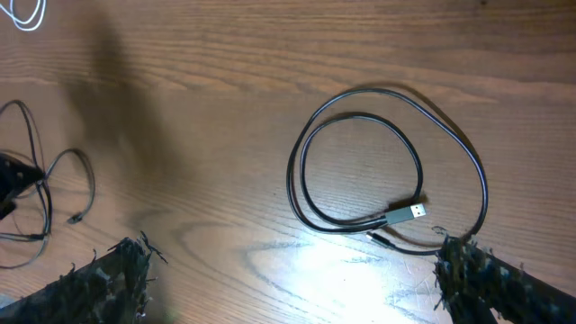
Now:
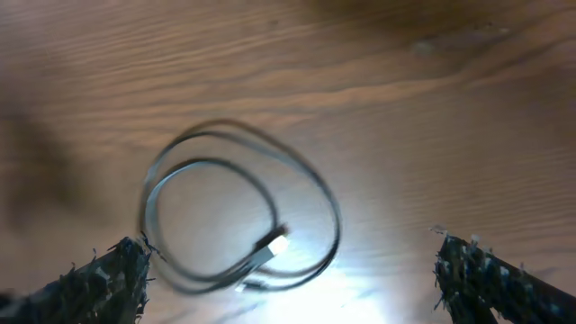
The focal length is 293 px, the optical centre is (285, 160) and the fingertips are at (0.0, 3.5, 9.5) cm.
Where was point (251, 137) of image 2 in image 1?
[424, 105]
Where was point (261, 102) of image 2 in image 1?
[443, 75]
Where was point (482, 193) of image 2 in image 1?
out of view
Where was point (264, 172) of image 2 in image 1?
[422, 142]
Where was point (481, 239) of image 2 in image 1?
out of view
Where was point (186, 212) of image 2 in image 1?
[335, 158]
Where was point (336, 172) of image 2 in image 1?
[498, 160]
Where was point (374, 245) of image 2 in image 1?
[516, 243]
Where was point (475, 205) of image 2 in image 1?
out of view
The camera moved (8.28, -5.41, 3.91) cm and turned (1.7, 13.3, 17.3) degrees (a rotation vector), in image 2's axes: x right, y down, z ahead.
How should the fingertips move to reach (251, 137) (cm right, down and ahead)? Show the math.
In image 1: (424, 105)
Lens distortion: small
Without the rotation = (424, 105) rotated by (-1.7, -13.3, -17.3) degrees = (329, 91)
Disparity in x = 329 − 251 = 78 px
Pixels from centre = 329 − 285 = 44 px
Depth = (focal length × move right − pixels from centre × move ahead) ÷ disparity = (293 × 8.28 − 44 × 3.91) ÷ 78 = (2426.04 − 172.04) ÷ 78 = 2254 ÷ 78 = 28.9 cm
Right of the camera = (x − centre x) × depth ÷ focal length = (251 − 285) × 28.9 ÷ 293 = -3.4 cm
Down from the camera = (y − centre y) × depth ÷ focal length = (137 − 160) × 28.9 ÷ 293 = -2.3 cm
From the fingertips = (right, down, depth) − fingertips = (-3.4, -2.3, 28.9) − (0.0, 3.5, 9.5) = (-3.4, -5.8, 19.4) cm
Between the fingers? no
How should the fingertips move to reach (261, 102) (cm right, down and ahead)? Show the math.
In image 1: (443, 75)
Lens distortion: small
Without the rotation = (443, 75) rotated by (-1.7, -13.3, -17.3) degrees = (336, 61)
Disparity in x = 336 − 261 = 75 px
Pixels from centre = 336 − 285 = 51 px
Depth = (focal length × move right − pixels from centre × move ahead) ÷ disparity = (293 × 8.28 − 51 × 3.91) ÷ 75 = (2426.04 − 199.41) ÷ 75 = 2226.63 ÷ 75 = 29.7 cm
Right of the camera = (x − centre x) × depth ÷ focal length = (261 − 285) × 29.7 ÷ 293 = -2.4 cm
Down from the camera = (y − centre y) × depth ÷ focal length = (102 − 160) × 29.7 ÷ 293 = -5.9 cm
From the fingertips = (right, down, depth) − fingertips = (-2.4, -5.9, 29.7) − (0.0, 3.5, 9.5) = (-2.4, -9.4, 20.2) cm
Between the fingers? no
